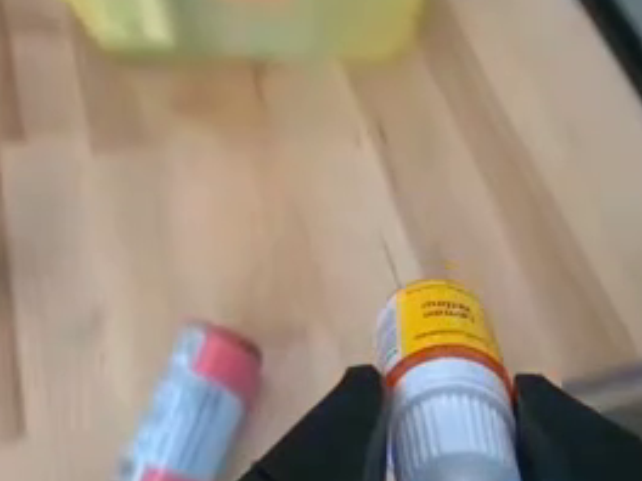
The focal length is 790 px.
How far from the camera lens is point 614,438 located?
3.19 inches

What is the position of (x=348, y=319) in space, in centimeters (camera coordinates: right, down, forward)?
(1.3, 3.4, 34.3)

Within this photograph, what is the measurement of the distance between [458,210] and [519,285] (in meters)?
0.05

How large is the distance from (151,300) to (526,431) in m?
0.28

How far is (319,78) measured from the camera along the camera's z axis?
41.5cm

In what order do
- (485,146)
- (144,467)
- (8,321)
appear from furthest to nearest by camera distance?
1. (485,146)
2. (8,321)
3. (144,467)

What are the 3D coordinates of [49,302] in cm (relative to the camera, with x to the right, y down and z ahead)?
(-11.9, 2.8, 35.6)

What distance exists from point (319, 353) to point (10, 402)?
0.13 meters

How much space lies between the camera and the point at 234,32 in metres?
0.41

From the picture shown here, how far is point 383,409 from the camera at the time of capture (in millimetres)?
93

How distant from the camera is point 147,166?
1.286 ft

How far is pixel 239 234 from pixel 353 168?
0.06m

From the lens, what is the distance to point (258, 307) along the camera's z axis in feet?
1.14

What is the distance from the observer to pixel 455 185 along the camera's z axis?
0.38 m

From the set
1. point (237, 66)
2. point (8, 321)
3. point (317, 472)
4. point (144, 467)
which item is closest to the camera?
point (317, 472)

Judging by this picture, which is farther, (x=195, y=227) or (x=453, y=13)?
(x=453, y=13)

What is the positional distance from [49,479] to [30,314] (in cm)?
7.6

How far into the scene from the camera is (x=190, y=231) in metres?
0.37

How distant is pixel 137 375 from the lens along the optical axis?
0.34 meters

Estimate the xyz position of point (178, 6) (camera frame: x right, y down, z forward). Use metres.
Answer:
(-0.069, -0.114, 0.394)

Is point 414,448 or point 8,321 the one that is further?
point 8,321

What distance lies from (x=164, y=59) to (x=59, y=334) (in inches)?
6.33

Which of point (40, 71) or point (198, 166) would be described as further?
point (40, 71)
